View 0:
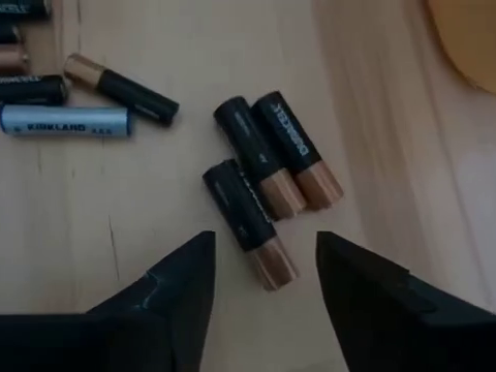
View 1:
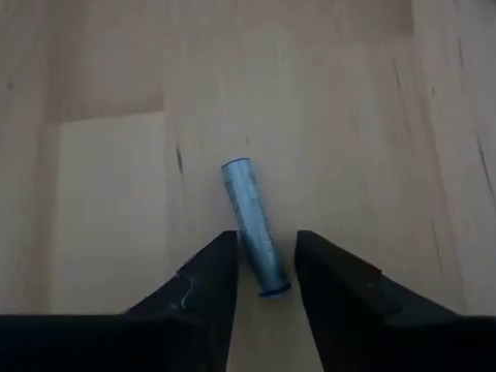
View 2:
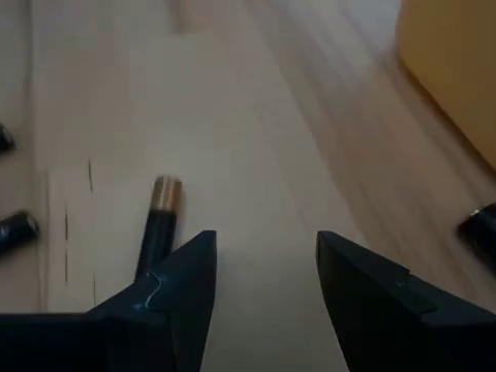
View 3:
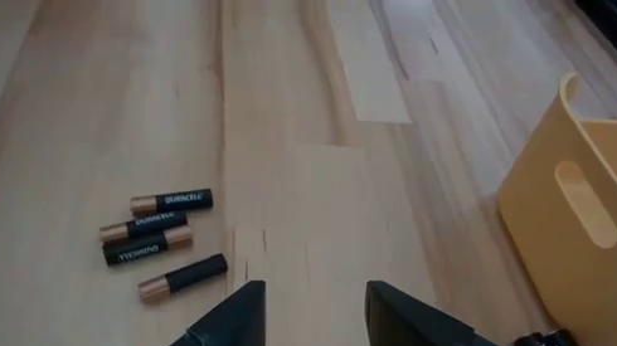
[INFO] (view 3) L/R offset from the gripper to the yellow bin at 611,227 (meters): 0.144 right
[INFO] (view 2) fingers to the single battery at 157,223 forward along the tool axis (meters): 0.006
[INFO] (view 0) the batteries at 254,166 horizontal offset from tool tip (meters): 0.002 left
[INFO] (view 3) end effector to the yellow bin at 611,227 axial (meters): 0.079
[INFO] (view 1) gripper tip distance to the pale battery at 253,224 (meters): 0.010
